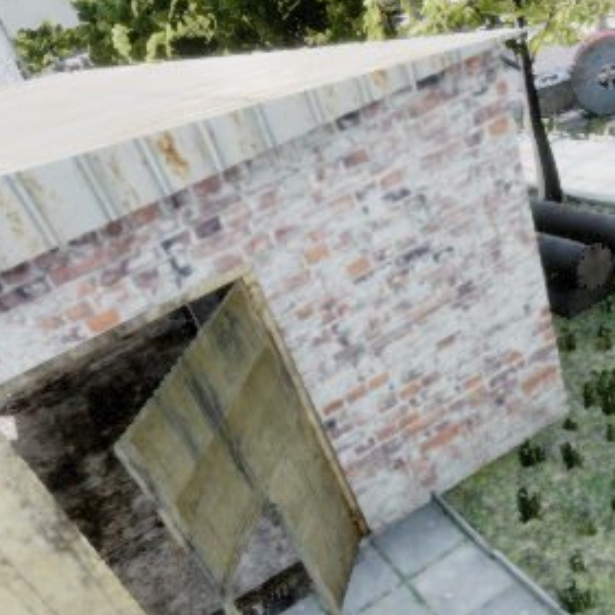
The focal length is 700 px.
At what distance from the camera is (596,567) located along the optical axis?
7.17 m

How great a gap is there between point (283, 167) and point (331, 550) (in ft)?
14.1

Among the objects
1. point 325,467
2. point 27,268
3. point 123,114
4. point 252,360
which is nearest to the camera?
point 27,268

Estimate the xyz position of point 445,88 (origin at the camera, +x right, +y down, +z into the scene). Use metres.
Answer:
(1.50, -2.24, 7.83)

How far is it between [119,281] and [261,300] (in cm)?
141

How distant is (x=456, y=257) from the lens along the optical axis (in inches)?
330

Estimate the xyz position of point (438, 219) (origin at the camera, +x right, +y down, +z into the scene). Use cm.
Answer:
(153, -95, 818)

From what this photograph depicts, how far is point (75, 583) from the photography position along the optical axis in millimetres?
7578

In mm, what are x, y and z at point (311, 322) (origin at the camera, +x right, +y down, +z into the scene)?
(82, 210, 7896)

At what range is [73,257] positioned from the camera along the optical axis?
6.86 m

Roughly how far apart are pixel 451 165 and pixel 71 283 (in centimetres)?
417

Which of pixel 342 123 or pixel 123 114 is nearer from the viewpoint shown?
pixel 342 123

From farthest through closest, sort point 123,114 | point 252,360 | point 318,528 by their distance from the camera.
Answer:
point 123,114
point 318,528
point 252,360

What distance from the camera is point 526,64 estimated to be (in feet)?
50.6

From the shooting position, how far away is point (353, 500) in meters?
8.69

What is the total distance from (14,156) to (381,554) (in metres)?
5.98

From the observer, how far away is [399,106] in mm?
7678

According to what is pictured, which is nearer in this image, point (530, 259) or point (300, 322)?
point (300, 322)

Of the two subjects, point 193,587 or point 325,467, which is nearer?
point 325,467

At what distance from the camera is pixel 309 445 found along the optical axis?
8073mm

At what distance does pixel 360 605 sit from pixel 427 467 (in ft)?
6.73

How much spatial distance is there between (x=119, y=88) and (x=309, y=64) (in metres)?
6.37

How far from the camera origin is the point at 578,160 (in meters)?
18.7
